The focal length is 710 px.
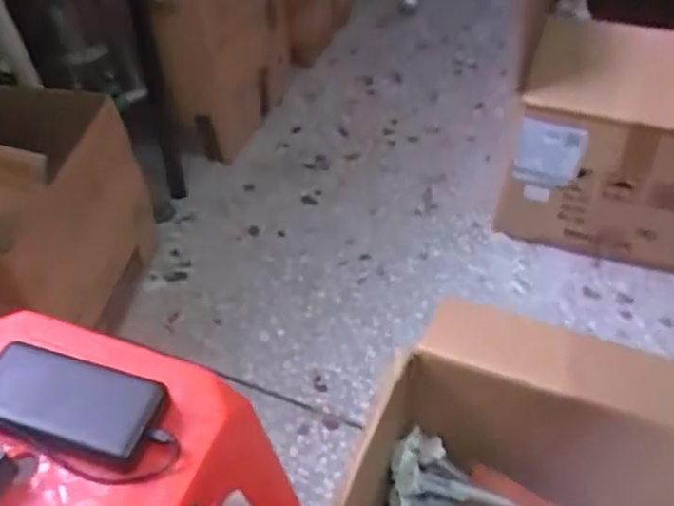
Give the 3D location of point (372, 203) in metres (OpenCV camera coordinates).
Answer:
(0.071, -0.101, 1.442)

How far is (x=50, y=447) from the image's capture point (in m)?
0.56

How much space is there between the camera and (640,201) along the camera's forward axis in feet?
3.82

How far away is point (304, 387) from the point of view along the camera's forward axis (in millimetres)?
1145

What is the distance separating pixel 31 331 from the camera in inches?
25.34

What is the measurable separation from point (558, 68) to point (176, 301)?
75.3 centimetres

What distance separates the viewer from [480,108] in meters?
1.69

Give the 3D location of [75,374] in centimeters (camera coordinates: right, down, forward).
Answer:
(-21.6, 10.0, 58.6)

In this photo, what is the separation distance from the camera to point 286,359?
1.19 metres

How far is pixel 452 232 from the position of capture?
1.36m

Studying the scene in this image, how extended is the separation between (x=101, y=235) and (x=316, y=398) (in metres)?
0.41

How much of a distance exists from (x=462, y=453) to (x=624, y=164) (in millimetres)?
527

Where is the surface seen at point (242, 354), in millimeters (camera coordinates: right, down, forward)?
(-163, 175, 1232)

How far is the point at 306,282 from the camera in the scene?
1.28 metres

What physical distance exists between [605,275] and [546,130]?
0.30m

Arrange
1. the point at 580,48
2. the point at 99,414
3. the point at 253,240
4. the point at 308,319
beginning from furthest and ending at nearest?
the point at 253,240
the point at 308,319
the point at 580,48
the point at 99,414

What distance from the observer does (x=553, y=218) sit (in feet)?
4.12

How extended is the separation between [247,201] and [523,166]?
22.06 inches

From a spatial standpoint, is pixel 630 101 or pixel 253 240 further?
pixel 253 240

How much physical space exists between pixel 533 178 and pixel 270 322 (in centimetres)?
51.3

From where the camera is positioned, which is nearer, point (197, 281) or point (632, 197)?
point (632, 197)

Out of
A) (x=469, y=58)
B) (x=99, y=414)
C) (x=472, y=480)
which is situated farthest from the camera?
(x=469, y=58)

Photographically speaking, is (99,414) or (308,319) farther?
(308,319)
